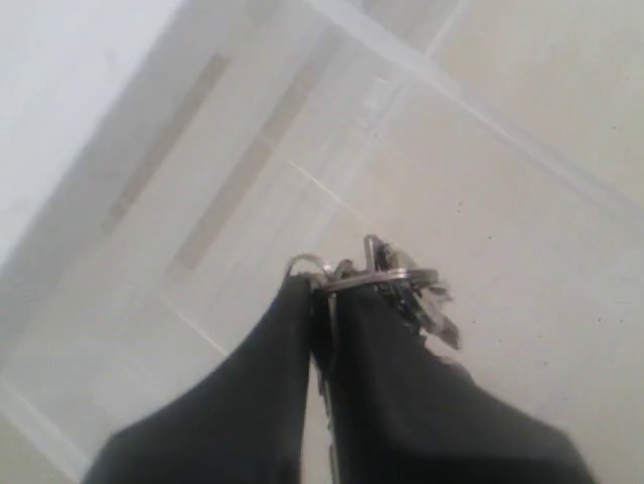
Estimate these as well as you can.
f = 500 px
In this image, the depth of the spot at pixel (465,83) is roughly thirty-six centimetres.
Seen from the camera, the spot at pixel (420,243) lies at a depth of thirty-four centimetres.
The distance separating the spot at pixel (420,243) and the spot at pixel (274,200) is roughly eleven centimetres.
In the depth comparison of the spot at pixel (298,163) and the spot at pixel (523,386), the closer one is the spot at pixel (523,386).
